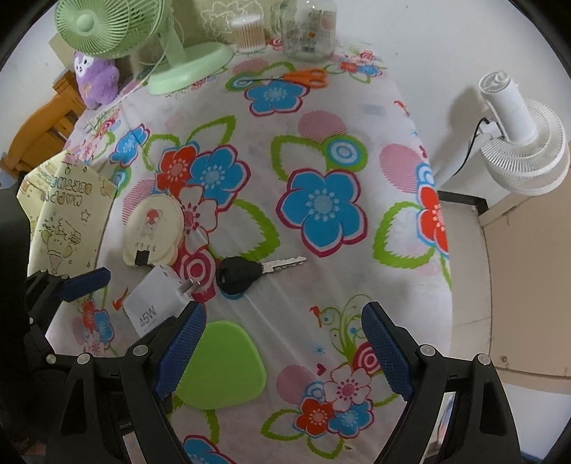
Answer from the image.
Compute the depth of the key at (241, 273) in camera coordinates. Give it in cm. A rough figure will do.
Its depth is about 17 centimetres.
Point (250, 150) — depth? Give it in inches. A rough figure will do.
About 9 inches.
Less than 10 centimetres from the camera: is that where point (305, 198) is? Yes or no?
No.
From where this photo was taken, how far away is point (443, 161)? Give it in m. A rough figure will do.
0.66 metres.
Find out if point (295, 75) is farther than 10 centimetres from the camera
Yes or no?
Yes.
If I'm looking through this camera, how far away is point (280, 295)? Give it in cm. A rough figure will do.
It's 17 centimetres away.
